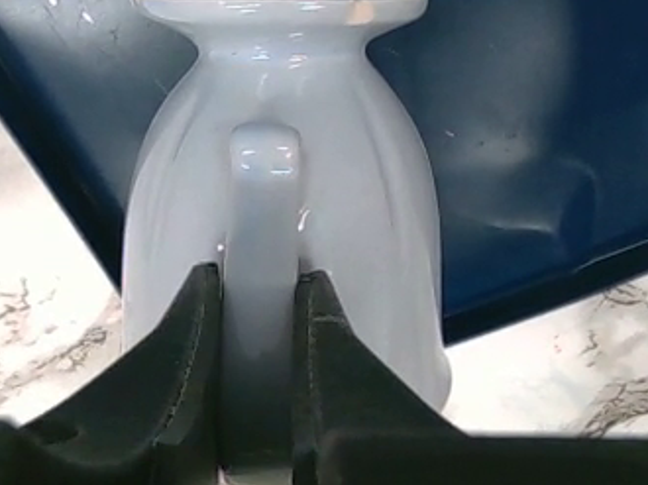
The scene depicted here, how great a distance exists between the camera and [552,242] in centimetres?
23.5

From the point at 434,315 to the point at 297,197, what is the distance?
2.18 inches

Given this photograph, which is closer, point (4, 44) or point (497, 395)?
point (4, 44)

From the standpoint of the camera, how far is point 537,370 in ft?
0.87

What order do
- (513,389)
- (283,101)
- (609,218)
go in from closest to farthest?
(283,101) < (609,218) < (513,389)

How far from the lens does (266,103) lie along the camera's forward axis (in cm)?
15.1

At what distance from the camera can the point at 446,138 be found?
22.0 cm

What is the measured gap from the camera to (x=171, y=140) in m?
0.16

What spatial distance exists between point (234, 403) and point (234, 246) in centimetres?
2.6

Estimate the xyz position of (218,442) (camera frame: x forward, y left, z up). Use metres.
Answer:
(0.115, 0.016, -0.029)

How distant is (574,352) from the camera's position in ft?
0.86

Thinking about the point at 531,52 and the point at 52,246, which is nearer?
the point at 531,52

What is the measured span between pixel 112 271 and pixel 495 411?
0.458ft

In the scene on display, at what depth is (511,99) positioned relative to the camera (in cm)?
21.4

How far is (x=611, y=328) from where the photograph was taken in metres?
0.26

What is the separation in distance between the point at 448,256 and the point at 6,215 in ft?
0.45

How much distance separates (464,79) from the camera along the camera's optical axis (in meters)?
0.21

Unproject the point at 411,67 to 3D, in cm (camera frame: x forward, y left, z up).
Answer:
(21.0, -2.4, 4.8)

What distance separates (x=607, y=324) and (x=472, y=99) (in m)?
0.09

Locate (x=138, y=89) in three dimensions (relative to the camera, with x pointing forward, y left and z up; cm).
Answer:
(21.4, 5.3, 4.3)

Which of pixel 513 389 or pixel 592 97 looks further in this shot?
pixel 513 389

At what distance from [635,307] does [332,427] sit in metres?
0.20

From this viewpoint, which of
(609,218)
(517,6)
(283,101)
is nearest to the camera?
(283,101)
